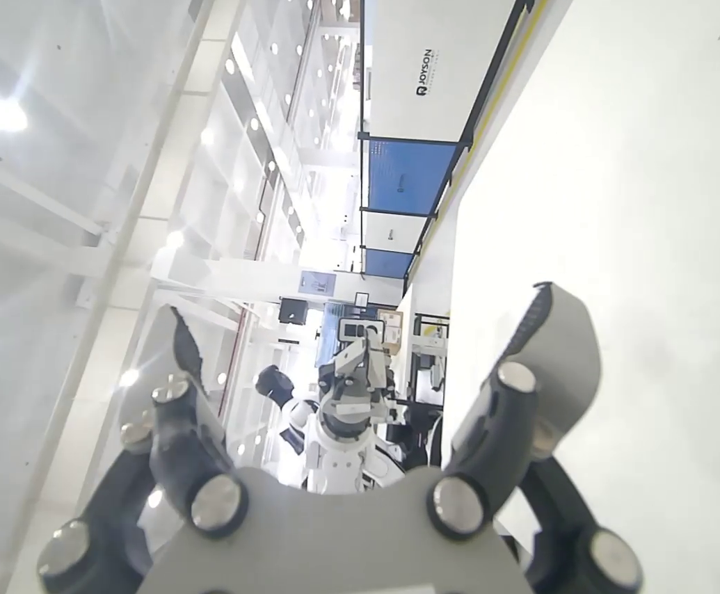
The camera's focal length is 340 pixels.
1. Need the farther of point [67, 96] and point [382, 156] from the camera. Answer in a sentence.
Of point [67, 96] and point [382, 156], the more remote from the camera is point [67, 96].
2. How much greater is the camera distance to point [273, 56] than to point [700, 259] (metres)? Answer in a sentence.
Compared with point [700, 259], point [273, 56] is farther from the lens by 7.0 m.
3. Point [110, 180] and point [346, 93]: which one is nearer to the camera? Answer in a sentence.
Weighing point [110, 180] against point [346, 93] for camera distance, the nearer is point [110, 180].
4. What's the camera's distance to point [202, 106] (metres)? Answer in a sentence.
From where the picture was taken, point [202, 106] is about 6.3 m away.
